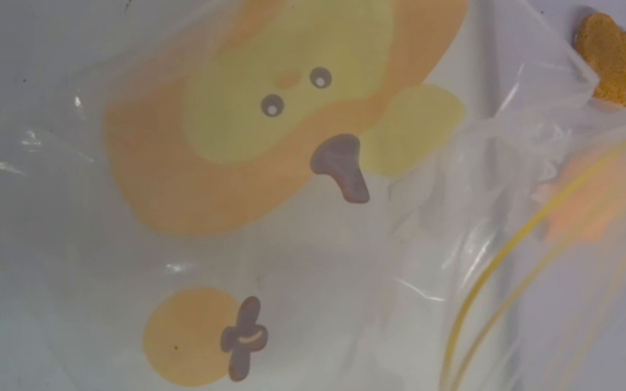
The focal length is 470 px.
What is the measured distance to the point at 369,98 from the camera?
0.205 metres

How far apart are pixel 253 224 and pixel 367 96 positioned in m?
0.070

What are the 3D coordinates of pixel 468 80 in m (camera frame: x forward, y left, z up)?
(0.221, -0.078, 0.053)

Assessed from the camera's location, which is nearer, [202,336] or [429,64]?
[202,336]

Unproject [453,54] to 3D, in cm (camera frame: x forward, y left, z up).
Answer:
(22.2, -7.0, 6.5)

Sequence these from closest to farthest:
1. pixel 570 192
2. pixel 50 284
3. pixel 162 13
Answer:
pixel 50 284 → pixel 162 13 → pixel 570 192

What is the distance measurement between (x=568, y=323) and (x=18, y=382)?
227mm

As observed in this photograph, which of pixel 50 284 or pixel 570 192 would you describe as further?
pixel 570 192

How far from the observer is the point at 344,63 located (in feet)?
0.670

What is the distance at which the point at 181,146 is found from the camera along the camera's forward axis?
19.0cm

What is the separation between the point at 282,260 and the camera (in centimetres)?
19.0

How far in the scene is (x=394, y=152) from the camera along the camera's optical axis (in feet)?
0.669

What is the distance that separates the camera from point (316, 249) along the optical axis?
0.632 ft

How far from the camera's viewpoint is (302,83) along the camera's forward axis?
200 millimetres

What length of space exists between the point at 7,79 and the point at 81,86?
0.026 meters

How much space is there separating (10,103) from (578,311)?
10.12 inches

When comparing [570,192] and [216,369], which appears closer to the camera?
[216,369]

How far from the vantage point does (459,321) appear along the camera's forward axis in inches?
8.11

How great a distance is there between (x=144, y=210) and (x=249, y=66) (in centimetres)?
6.5

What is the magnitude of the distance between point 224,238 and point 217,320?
0.029m

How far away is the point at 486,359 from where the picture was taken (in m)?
0.209

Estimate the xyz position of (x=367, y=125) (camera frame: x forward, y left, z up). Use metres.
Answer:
(0.203, -0.025, 0.028)

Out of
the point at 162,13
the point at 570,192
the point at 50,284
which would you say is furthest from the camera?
the point at 570,192
